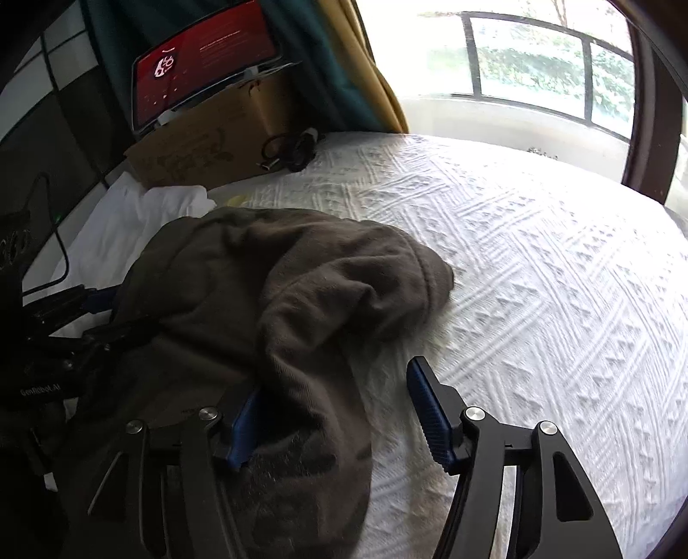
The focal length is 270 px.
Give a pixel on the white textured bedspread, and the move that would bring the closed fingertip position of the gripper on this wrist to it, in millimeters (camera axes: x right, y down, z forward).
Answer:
(537, 258), offset (131, -61, 11)

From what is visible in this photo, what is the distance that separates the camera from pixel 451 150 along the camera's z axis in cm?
25.8

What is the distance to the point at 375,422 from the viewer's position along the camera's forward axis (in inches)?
4.41

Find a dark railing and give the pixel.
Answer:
[537, 64]

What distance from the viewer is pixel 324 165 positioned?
0.288 m

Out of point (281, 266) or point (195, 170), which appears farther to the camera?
point (195, 170)

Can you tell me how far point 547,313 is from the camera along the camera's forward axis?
0.384ft

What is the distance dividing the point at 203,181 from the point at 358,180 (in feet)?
0.797

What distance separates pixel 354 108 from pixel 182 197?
0.824 ft

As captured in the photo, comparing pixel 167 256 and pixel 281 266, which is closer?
pixel 281 266

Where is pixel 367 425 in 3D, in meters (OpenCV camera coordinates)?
(0.012, 0.059, 0.110)

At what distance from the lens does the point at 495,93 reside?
3.465 ft

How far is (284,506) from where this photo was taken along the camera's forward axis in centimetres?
7.0

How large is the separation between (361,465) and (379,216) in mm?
174

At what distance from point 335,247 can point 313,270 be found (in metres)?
0.016

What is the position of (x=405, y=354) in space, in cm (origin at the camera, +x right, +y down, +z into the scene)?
(3.3, 3.0, 12.9)

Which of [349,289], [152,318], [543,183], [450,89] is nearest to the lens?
[349,289]

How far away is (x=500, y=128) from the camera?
1140 millimetres

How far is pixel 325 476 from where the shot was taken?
75 mm
